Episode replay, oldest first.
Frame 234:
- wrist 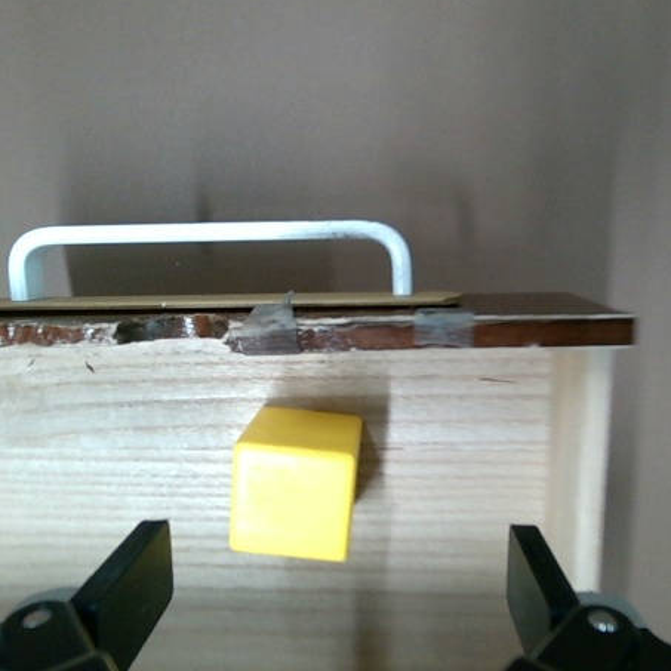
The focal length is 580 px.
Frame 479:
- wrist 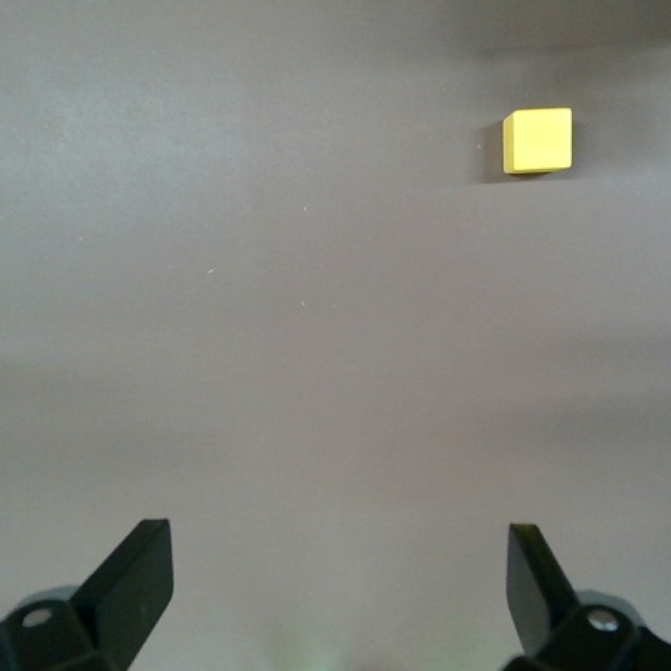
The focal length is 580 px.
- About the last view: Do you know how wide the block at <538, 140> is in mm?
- The true width of the block at <538, 140> is 59 mm.
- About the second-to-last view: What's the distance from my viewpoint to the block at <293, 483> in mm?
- The block at <293, 483> is at a depth of 232 mm.
